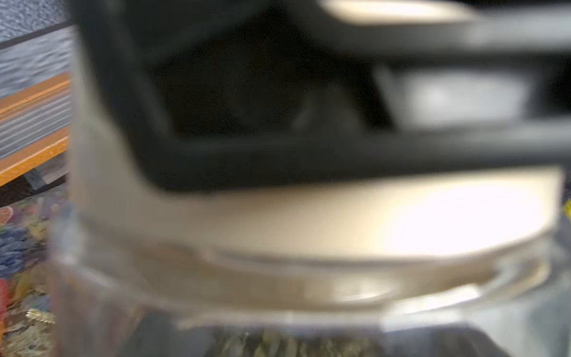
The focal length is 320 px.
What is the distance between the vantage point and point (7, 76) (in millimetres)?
396

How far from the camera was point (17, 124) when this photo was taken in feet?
0.923

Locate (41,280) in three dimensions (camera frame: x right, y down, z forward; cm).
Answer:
(-20.3, 7.8, 28.9)

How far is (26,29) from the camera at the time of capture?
1.281ft

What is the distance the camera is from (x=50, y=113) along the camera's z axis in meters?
0.291

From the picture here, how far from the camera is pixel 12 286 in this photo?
0.282 meters

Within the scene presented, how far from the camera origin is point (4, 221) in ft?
1.066

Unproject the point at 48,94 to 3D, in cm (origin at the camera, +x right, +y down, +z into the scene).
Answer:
(-22.1, -7.5, 30.8)

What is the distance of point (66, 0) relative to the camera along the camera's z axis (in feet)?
1.336

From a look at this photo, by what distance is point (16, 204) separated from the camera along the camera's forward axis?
0.342m

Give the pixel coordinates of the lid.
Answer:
(333, 226)
